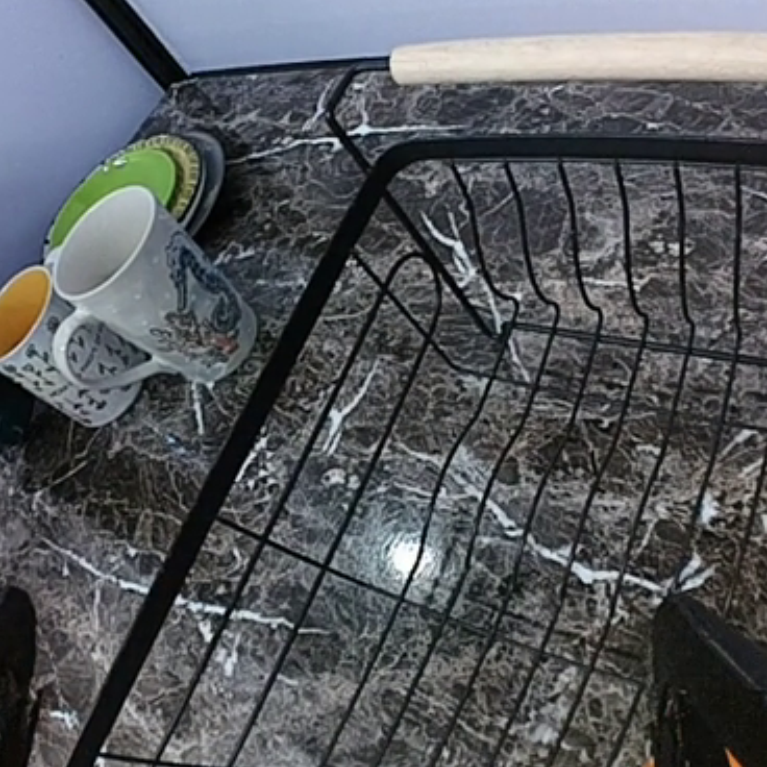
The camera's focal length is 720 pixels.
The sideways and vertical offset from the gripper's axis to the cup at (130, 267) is 0.131 meters to the left and 0.090 meters down.
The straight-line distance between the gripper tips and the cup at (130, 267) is 0.364 meters.
